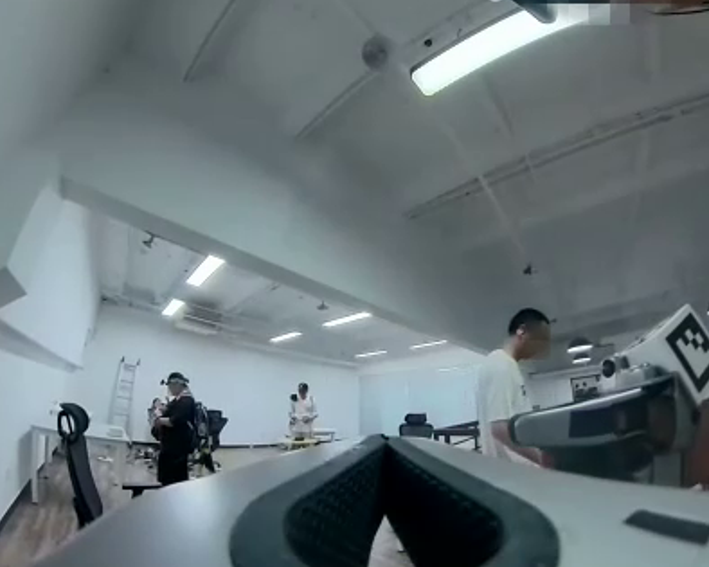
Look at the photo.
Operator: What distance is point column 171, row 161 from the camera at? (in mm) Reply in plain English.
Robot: Point column 171, row 161 has a depth from the camera of 1443 mm.
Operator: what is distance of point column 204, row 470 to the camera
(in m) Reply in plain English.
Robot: The range from the camera to point column 204, row 470 is 3.837 m.
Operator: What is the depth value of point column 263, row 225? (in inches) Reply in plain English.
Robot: The camera is separated from point column 263, row 225 by 72.3 in.
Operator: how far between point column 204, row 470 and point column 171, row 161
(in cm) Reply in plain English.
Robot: The Euclidean distance from point column 204, row 470 to point column 171, row 161 measures 486.0 cm.
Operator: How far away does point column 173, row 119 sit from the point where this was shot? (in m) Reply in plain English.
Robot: The z-distance from the camera to point column 173, row 119 is 1.483 m.
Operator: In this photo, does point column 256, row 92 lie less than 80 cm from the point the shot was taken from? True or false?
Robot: false
